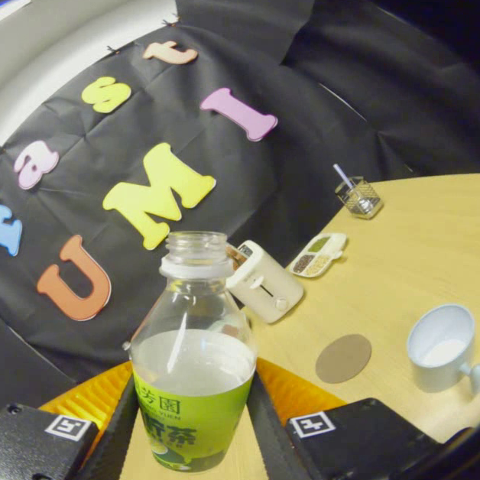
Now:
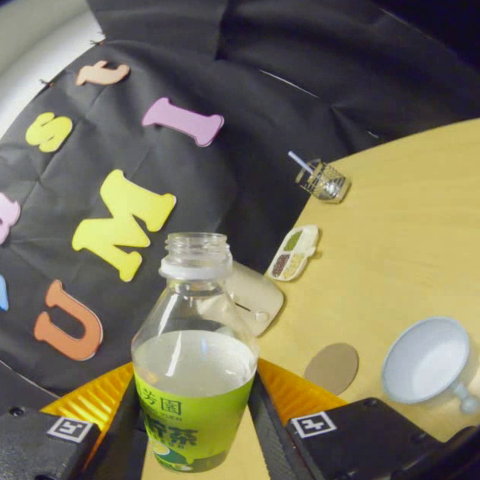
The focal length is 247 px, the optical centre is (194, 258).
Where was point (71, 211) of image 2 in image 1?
[110, 171]
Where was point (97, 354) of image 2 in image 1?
[98, 316]
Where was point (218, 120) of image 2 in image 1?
[272, 120]
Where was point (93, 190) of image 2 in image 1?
[136, 157]
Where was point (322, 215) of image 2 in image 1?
[351, 227]
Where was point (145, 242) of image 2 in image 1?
[177, 216]
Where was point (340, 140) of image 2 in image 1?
[377, 165]
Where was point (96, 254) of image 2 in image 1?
[125, 217]
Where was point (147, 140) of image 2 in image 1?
[201, 123]
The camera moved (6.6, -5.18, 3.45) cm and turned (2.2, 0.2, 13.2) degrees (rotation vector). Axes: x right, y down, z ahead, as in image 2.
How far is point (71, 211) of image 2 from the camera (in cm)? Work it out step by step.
Match in image 1: (110, 171)
Lens distortion: too large to triangulate
Estimated depth ≈ 78.7 cm
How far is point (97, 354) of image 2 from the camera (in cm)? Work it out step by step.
Match in image 1: (98, 316)
Lens distortion: too large to triangulate
Estimated depth ≈ 78.3 cm
